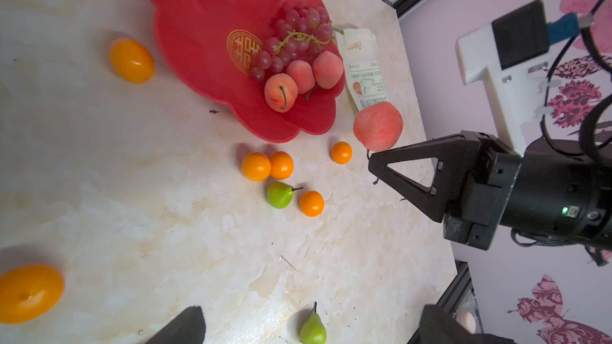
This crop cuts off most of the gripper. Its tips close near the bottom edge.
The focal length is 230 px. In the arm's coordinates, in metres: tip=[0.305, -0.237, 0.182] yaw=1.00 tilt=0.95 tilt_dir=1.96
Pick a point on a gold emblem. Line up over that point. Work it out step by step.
Gold emblem: at (244, 44)
Going straight down, the gripper lands at: (197, 284)
Offset right in the picture ≈ 0.023 m
Offset up in the picture ≈ 0.270 m
Picture right, in the arm's axes = (cos(yaw), sin(yaw)) = (cos(1.00), sin(1.00)) = (0.540, 0.841)
Picture up, in the arm's axes = (-sin(yaw), cos(yaw)) = (-0.841, 0.540)
Move = offset right × picture right + offset up × picture up = 0.023 × (0.540, 0.841) + 0.270 × (-0.841, 0.540) = (-0.215, 0.165) m
Target = tip + move = (0.305, -0.237) + (-0.215, 0.165) = (0.090, -0.072) m
Distance to move = √((-0.215)² + 0.165²) = 0.271 m
Lined up to begin with (within 0.02 m)? 0.271 ≥ 0.02, so no
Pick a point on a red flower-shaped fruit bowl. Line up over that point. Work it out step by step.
Red flower-shaped fruit bowl: at (212, 30)
Going straight down, the gripper lands at: (197, 284)
Offset right in the picture ≈ -0.017 m (as if seen from straight overhead; perspective puts the point's pixel right of the landing spot)
Offset up in the picture ≈ 0.264 m
Picture right, in the arm's axes = (cos(yaw), sin(yaw)) = (cos(1.00), sin(1.00)) = (0.540, 0.841)
Picture up, in the arm's axes = (-sin(yaw), cos(yaw)) = (-0.841, 0.540)
Move = offset right × picture right + offset up × picture up = -0.017 × (0.540, 0.841) + 0.264 × (-0.841, 0.540) = (-0.231, 0.128) m
Target = tip + move = (0.305, -0.237) + (-0.231, 0.128) = (0.074, -0.109) m
Distance to move = √((-0.231)² + 0.128²) = 0.264 m
Lined up to begin with (within 0.02 m)? 0.264 ≥ 0.02, so no
